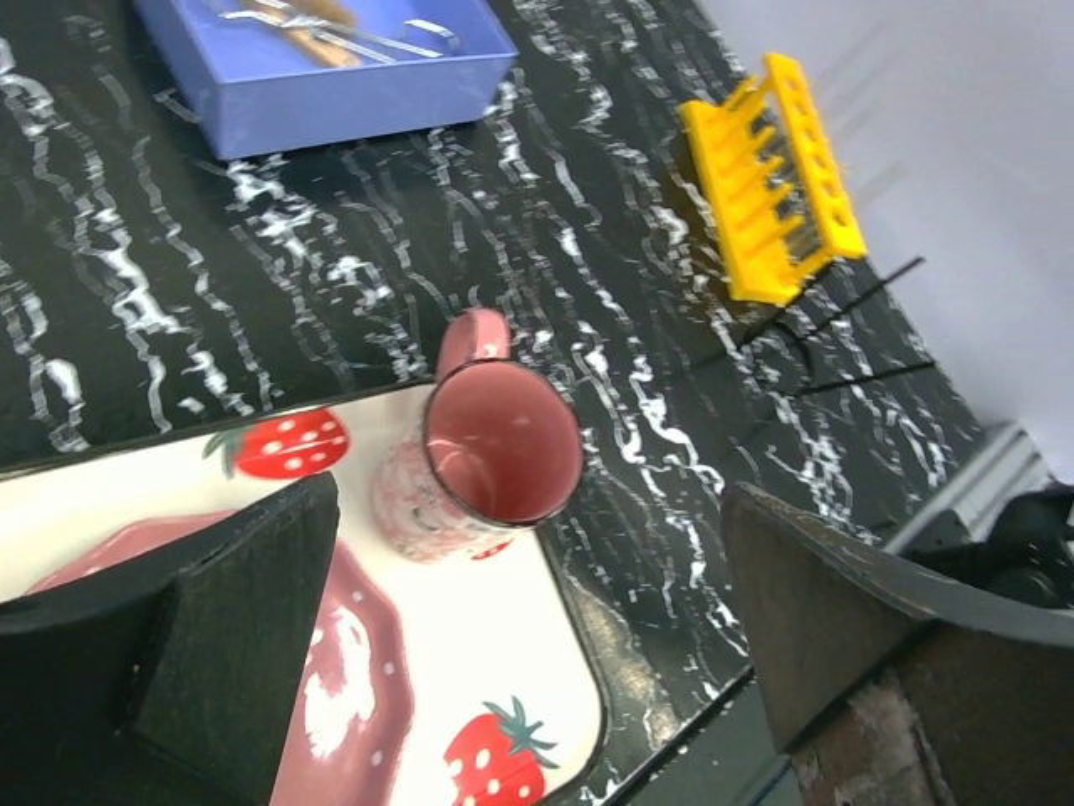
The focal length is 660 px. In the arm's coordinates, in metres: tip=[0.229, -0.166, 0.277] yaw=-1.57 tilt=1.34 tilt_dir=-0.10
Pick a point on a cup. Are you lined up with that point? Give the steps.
Cup: at (487, 465)
Spot straight below the gripper: (337, 625)
Gap right in the picture ≈ 0.078 m
Gap up in the picture ≈ 0.103 m
Picture right, in the arm's axes = (cos(yaw), sin(yaw)) = (cos(-1.57), sin(-1.57)) = (0.001, -1.000)
Picture up, in the arm's axes = (-sin(yaw), cos(yaw)) = (1.000, 0.001)
Move = gap right * picture right + gap up * picture up = 0.078 * (0.001, -1.000) + 0.103 * (1.000, 0.001) = (0.103, -0.078) m
Target = tip + move = (0.229, -0.166) + (0.103, -0.078) = (0.332, -0.244) m
Distance to move = sqrt(0.103^2 + (-0.078)^2) = 0.129 m
Lined up (within 0.02 m)? 0.129 >= 0.02, so no
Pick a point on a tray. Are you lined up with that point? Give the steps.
Tray: at (475, 630)
Spot straight below the gripper: (337, 625)
Gap right in the picture ≈ 0.084 m
Gap up in the picture ≈ 0.004 m
Picture right, in the arm's axes = (cos(yaw), sin(yaw)) = (cos(-1.57), sin(-1.57)) = (0.001, -1.000)
Picture up, in the arm's axes = (-sin(yaw), cos(yaw)) = (1.000, 0.001)
Move = gap right * picture right + gap up * picture up = 0.084 * (0.001, -1.000) + 0.004 * (1.000, 0.001) = (0.004, -0.084) m
Target = tip + move = (0.229, -0.166) + (0.004, -0.084) = (0.233, -0.250) m
Distance to move = sqrt(0.004^2 + (-0.084)^2) = 0.084 m
Lined up (within 0.02 m)? 0.084 >= 0.02, so no
